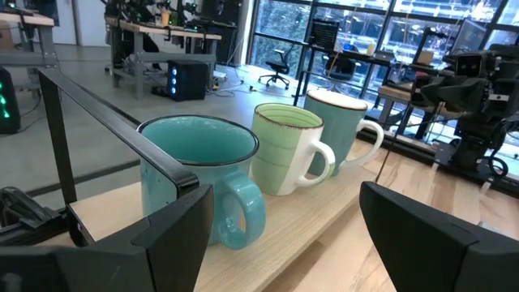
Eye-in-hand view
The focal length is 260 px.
Still short of the handle near (318, 146) after the jaws advance 30 cm straight ahead? (Y/N) N
How far forward, along the gripper's axis, is the light-green mug near (287, 126) from the tips of the jaws? Use a full sentence. For the fingertips to be even with the light-green mug near (287, 126), the arm must advance 19.1 cm.
Teleop check — nudging the hand 10 cm forward, would it still be short of the teal-blue mug near (213, 145)? (Y/N) Y
Determine if the teal-blue mug near (213, 145) is positioned left of the end effector. (Y/N) Y
